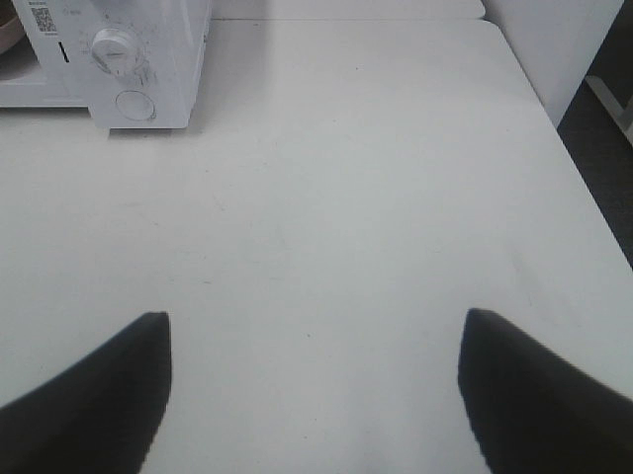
Operator: What's the smaller round button located at (135, 106)'s width? Measure in m.
Robot: I'd estimate 0.035 m.
